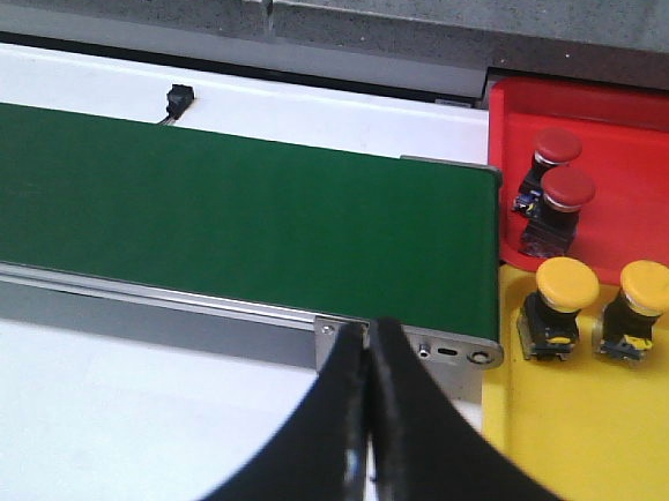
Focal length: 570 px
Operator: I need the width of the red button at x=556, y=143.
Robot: Roughly 3.5 cm
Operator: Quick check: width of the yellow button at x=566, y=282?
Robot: Roughly 3.6 cm
